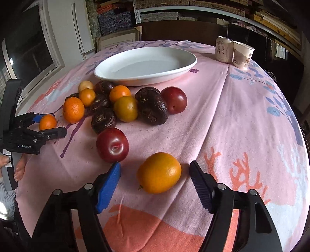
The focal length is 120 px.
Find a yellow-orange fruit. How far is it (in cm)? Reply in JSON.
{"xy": [159, 172], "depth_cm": 9.5}
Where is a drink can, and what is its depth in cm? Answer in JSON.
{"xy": [223, 49], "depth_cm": 26.7}
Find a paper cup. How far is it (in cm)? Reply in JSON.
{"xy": [242, 55], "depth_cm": 23.0}
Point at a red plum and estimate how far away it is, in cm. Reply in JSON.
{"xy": [112, 144], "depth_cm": 11.4}
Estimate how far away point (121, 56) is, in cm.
32.0
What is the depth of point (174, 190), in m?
0.106
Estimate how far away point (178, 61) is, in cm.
28.1
